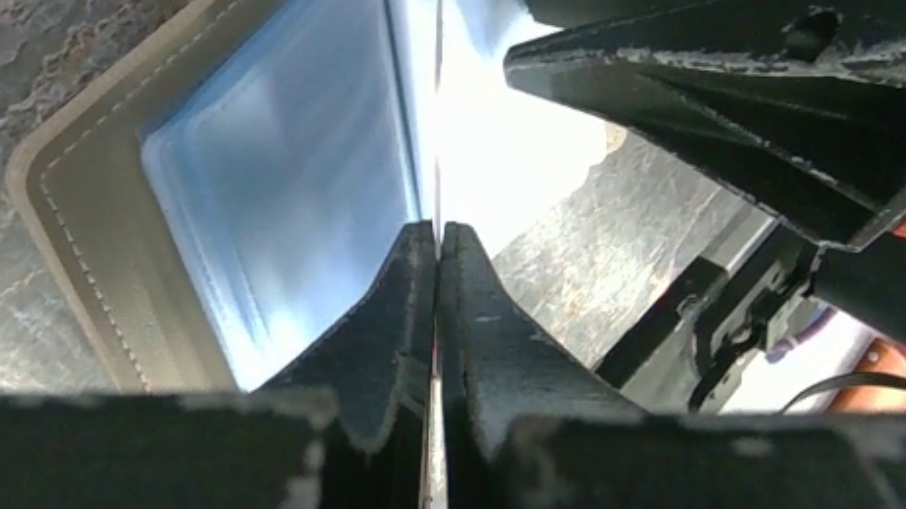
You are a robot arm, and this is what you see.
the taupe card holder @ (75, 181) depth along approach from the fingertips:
0.6 cm.
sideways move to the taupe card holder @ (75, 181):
6.2 cm to the left.
